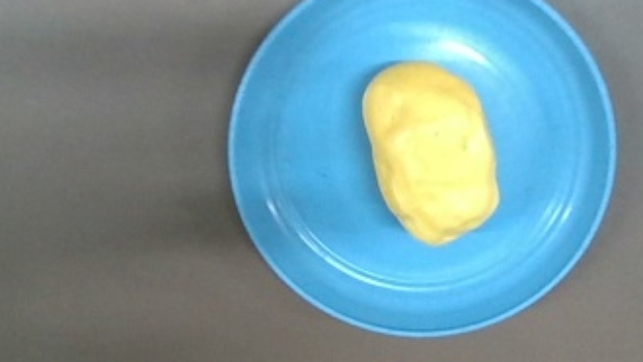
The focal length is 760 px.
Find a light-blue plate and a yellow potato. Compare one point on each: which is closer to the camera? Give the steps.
Light-blue plate: at (318, 218), depth ≈ 40.7 cm
Yellow potato: at (435, 160), depth ≈ 35.1 cm
Depths: 35.1 < 40.7
Answer: yellow potato
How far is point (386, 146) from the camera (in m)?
0.356
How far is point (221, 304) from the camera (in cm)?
42.6
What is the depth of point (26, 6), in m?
0.395
